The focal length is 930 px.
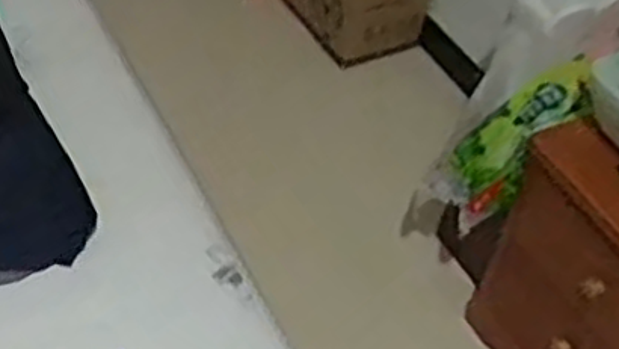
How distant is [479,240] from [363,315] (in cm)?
38.4

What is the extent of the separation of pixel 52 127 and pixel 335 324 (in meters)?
0.849

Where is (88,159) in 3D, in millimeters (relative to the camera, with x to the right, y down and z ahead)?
(-304, -20, 1249)

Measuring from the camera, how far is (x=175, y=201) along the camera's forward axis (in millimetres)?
1254

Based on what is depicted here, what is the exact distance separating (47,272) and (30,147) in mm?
192

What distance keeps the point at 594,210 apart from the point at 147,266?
2.118 feet

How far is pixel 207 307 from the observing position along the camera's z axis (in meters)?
1.185

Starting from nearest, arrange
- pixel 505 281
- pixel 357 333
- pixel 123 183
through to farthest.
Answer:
pixel 123 183, pixel 505 281, pixel 357 333

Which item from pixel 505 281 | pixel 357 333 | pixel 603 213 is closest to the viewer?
pixel 603 213

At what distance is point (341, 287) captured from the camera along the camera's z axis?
1.931 m

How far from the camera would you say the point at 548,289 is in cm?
154.9

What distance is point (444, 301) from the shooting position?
1.784m

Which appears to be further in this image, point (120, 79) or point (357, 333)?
point (357, 333)

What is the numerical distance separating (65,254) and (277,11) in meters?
1.237

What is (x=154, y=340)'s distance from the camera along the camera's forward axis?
3.811 feet

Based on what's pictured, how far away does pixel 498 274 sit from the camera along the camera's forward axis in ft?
5.323

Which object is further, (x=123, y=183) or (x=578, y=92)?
(x=578, y=92)

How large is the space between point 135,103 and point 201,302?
323 mm

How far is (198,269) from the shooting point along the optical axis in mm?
1213

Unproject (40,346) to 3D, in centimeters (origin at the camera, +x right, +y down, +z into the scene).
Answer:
(-33.3, 21.3, 112.3)

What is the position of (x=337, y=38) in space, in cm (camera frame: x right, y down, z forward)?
(6.4, -32.1, 219.4)

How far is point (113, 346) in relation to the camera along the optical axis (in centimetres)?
115.0
